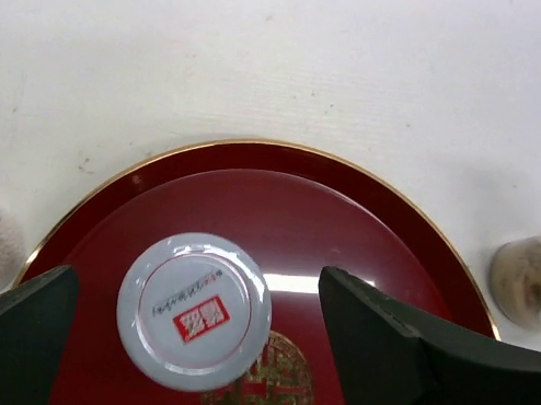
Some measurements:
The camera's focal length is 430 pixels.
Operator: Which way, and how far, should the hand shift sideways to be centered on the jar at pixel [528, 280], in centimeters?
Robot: right: 20.8 centimeters
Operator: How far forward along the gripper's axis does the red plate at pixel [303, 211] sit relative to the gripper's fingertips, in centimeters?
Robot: ~10.9 centimeters
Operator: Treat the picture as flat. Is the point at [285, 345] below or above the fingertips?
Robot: below
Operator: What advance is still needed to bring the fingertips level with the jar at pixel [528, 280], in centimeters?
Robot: ~6.3 centimeters
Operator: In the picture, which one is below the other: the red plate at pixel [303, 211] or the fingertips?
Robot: the fingertips
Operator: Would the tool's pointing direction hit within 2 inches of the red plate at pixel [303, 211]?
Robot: no
